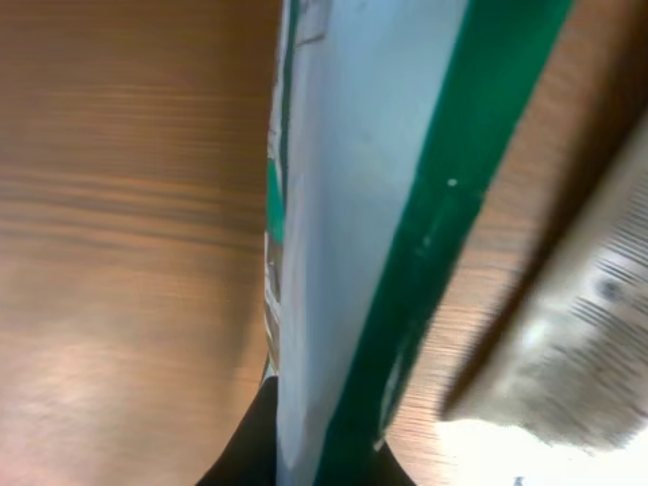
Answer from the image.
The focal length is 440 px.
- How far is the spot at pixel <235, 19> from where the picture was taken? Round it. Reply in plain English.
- In this image, the depth of the spot at pixel <235, 19> is roughly 0.17 m.
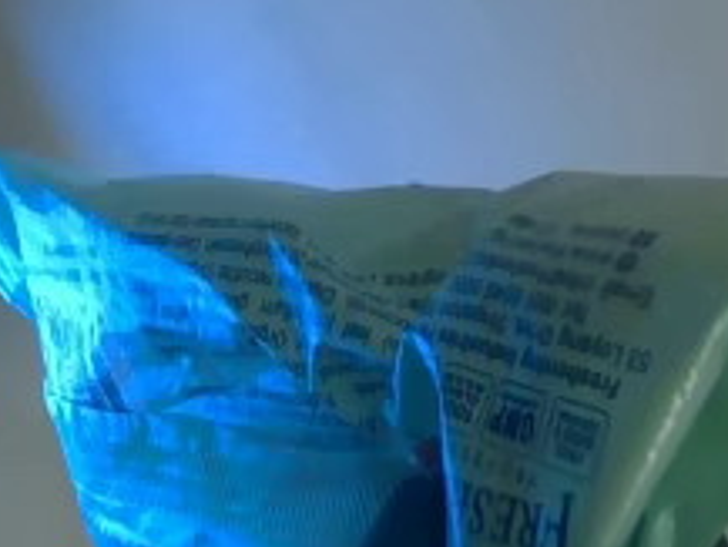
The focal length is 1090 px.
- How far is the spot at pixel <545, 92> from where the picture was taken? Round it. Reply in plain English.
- In this image, the depth of the spot at pixel <545, 92> is roughly 0.19 m.
